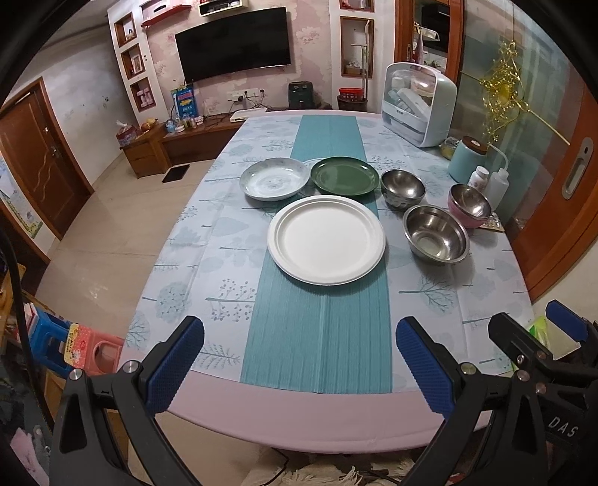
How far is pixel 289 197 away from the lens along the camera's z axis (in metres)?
0.537

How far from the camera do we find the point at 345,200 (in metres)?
0.490

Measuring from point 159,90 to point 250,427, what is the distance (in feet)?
9.314

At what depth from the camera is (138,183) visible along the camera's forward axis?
208.0 centimetres

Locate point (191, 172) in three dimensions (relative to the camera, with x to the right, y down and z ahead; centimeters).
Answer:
(-106.9, -81.5, 202.9)

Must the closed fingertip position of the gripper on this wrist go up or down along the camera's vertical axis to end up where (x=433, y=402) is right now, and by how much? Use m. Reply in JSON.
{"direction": "down", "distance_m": 0.025}

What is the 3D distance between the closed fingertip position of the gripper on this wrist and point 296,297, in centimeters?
25.6

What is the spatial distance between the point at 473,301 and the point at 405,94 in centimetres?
69.1

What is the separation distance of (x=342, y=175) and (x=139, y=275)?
1505 millimetres

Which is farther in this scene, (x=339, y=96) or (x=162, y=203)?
(x=162, y=203)

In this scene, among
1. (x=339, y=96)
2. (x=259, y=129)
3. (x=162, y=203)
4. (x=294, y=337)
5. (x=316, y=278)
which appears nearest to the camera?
(x=294, y=337)

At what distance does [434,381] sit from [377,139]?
0.820 metres

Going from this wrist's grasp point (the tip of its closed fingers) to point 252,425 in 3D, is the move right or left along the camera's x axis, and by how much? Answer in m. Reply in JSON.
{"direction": "left", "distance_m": 0.065}

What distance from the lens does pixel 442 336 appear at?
315 mm

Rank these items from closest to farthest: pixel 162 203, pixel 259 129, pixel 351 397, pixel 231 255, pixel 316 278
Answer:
pixel 351 397
pixel 316 278
pixel 231 255
pixel 259 129
pixel 162 203

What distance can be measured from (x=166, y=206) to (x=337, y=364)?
1975 mm

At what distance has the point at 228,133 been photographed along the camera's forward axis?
1855mm

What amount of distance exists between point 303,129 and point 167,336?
79.3 centimetres

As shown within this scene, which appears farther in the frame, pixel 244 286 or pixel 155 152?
pixel 155 152

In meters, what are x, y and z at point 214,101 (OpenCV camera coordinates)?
(-0.878, -1.600, 1.919)

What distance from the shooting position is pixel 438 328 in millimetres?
325

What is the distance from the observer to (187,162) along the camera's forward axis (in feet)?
7.017

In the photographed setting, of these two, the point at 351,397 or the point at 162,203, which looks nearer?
the point at 351,397

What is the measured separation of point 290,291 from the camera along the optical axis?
39.1cm

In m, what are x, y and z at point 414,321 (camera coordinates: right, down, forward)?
(0.056, 0.033, 0.097)

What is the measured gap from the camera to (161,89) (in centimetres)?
169.9

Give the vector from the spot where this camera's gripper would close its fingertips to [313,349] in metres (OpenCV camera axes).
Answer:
(0.024, 0.112, 0.198)
